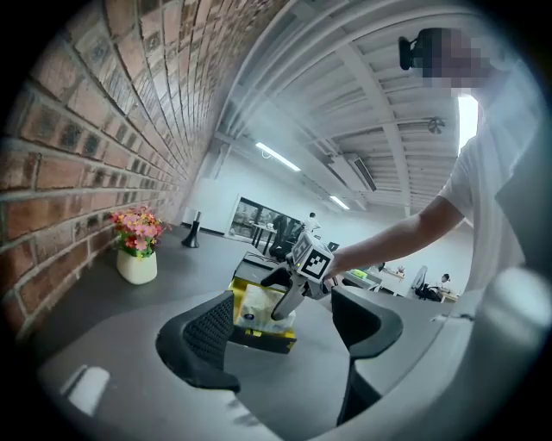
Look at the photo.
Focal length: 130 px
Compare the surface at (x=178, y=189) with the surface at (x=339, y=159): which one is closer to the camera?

The surface at (x=178, y=189)

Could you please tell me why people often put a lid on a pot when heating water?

A lid keeps the heat in, so the water boils sooner.

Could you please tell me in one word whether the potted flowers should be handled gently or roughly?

Gently

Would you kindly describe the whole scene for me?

A person in a white top is reaching over a dark tabletop with a hand-held gripper towards a black and yellow box. A pot of colourful flowers stands beside a brick wall on the left. Behind them is a bright, open room with ceiling lights and other people in the background.

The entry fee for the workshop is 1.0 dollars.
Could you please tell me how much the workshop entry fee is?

The workshop entry fee is 1.0 dollars.

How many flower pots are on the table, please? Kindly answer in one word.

One

